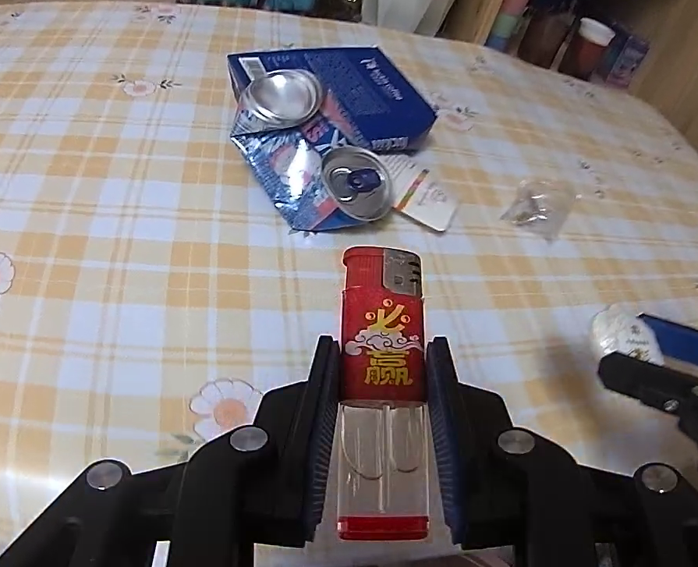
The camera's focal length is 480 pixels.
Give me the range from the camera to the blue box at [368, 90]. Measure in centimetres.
37.6 cm from the camera.
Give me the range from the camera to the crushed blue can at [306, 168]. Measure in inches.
I'd say 12.2 in.
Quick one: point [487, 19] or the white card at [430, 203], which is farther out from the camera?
Looks like point [487, 19].
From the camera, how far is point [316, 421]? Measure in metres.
Estimated at 0.091 m.
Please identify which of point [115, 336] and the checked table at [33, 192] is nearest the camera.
Point [115, 336] is in front.
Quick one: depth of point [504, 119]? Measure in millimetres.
Estimated at 494 mm.
